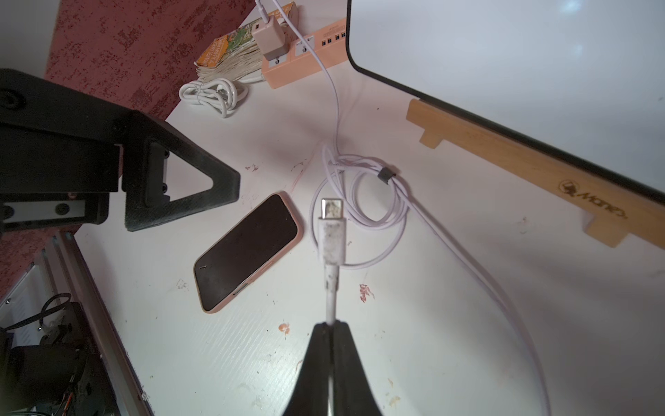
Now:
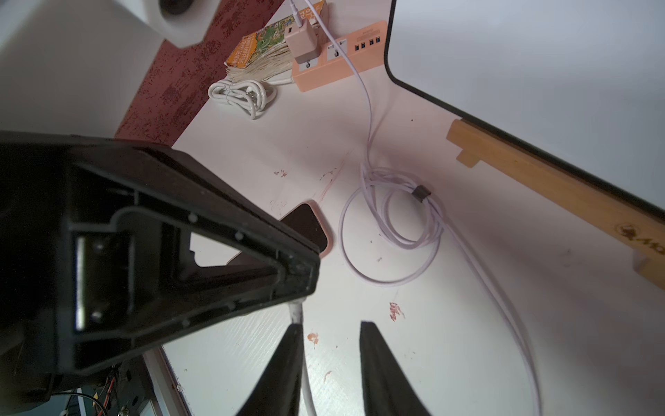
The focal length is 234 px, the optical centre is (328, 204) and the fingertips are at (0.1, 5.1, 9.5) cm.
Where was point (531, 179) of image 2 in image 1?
[483, 149]
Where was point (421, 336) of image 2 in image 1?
[390, 314]
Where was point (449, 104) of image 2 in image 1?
[406, 85]
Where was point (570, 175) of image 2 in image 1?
[517, 141]
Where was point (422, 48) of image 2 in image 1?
[377, 33]
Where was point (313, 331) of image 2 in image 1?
[284, 322]
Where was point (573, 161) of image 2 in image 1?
[518, 129]
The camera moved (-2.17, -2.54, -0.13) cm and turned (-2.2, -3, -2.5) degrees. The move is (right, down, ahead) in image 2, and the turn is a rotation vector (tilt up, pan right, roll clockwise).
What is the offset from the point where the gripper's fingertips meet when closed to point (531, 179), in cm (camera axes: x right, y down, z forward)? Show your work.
In image 1: (483, 149)
Lens distortion: small
Corrected for the turn = (483, 149) rotated by (2.2, 3, 2.5) degrees = (505, 145)
Disparity in y = 145 − 179 = -34 px
Pixels from centre = 145 − 204 = -59 px
Depth = (focal length × move down − pixels from centre × move ahead) / disparity = (234 × (-2.54) − (-59) × (-0.13)) / (-34) = (-594.36 − 7.67) / (-34) = -602.03 / (-34) = 17.7 cm
Right of the camera ≈ 15.5 cm
Down from the camera ≈ -1.7 cm
From the fingertips = (right, down, depth) − fingertips = (15.5, -1.7, 17.7) − (0.1, 5.1, 9.5) = (15.4, -6.8, 8.2) cm
If I closed now, would that point be between the fingertips? no
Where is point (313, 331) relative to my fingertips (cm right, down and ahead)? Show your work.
In image 1: (284, 322)
Lens distortion: small
Corrected for the turn = (284, 322) rotated by (2.2, 3, 2.5) degrees = (292, 308)
Disparity in y = 308 − 331 = -23 px
Pixels from centre = 308 − 204 = 104 px
Depth = (focal length × move down − pixels from centre × move ahead) / disparity = (234 × (-2.54) − 104 × (-0.13)) / (-23) = (-594.36 − (-13.52)) / (-23) = -580.84 / (-23) = 25.3 cm
Right of the camera ≈ -1.6 cm
Down from the camera ≈ 13.0 cm
From the fingertips = (right, down, depth) − fingertips = (-1.6, 13.0, 25.3) − (0.1, 5.1, 9.5) = (-1.7, 7.9, 15.8) cm
If I closed now, would that point be between the fingertips? no
